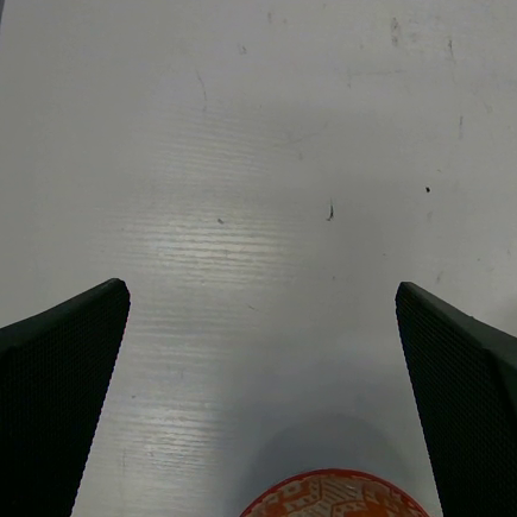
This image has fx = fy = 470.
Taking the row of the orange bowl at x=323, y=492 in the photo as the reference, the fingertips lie above it.
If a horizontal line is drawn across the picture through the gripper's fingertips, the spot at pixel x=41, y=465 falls below it.
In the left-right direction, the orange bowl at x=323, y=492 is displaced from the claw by 1.1 inches to the right.
